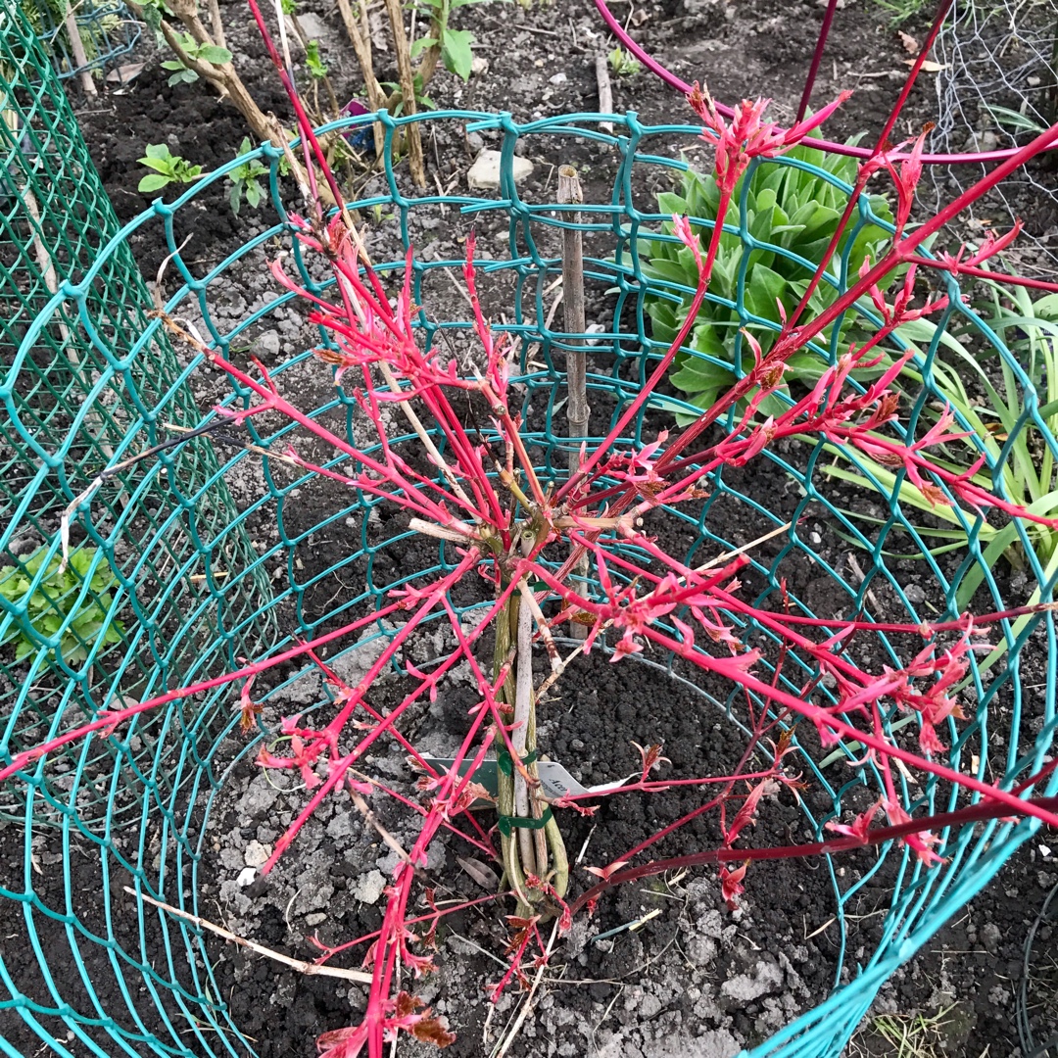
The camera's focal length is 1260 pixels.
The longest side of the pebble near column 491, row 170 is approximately 0.07 metres.
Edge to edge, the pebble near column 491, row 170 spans 0.04 metres.
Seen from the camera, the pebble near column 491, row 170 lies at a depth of 1.40 metres.
